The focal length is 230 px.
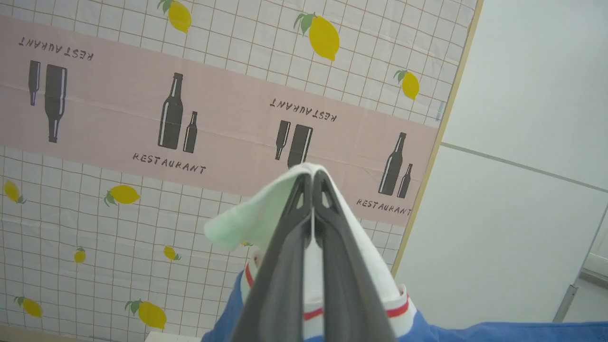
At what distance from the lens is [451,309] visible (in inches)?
40.70

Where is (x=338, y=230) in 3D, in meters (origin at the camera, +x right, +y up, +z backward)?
(0.012, -0.022, -0.074)

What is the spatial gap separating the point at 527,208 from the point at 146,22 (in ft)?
5.048

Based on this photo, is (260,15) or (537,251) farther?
(537,251)

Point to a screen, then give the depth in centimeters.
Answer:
(142,118), 54.9 centimeters

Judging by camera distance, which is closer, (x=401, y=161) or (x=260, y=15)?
(x=260, y=15)

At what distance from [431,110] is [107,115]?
2.729 ft

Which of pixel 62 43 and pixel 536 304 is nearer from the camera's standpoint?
pixel 62 43

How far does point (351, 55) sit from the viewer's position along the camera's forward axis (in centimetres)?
59.1

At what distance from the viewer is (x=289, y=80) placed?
1.904 feet

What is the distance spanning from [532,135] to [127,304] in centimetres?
159.2

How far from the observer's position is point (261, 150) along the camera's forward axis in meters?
0.602

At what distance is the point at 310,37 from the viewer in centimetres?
56.9

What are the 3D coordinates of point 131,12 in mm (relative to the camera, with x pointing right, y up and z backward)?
(-383, 337, -505)

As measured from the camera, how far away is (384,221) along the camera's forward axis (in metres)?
0.689

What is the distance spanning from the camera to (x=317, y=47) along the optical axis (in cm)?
57.5

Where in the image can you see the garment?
(376, 269)

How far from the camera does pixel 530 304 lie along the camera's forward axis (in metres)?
1.111

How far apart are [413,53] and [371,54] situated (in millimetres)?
120
